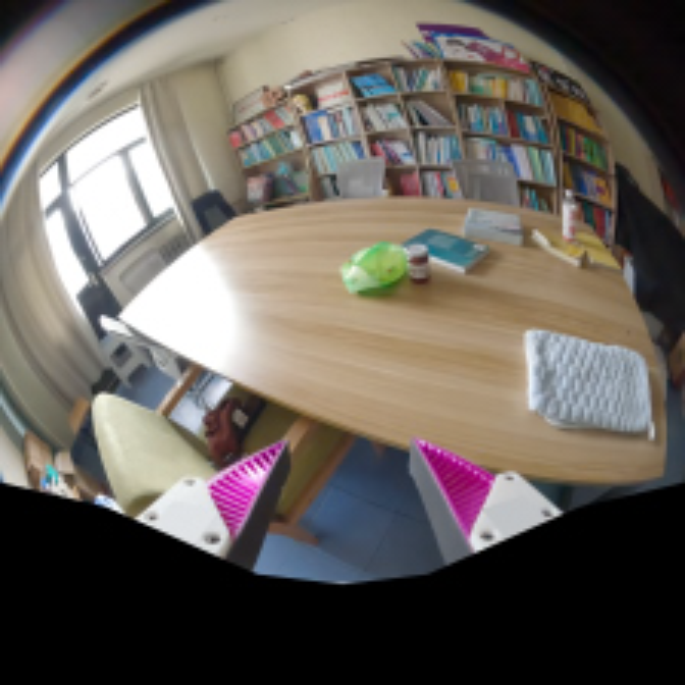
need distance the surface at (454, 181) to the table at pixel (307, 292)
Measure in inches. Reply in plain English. Best guess: 71.5 inches.
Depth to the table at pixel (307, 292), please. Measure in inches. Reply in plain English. Close to 29.9 inches.
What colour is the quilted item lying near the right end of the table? Pale bluish white
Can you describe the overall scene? A large wooden table with a few items on it, including books, a small jar and a crumpled plastic bag, stands in a room with a tall window on the left. Full bookshelves line the back wall, and chairs are placed around the table. Two gripper fingers reach in from the bottom of the view.
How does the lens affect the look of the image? Strong fisheye distortion, with dark corners
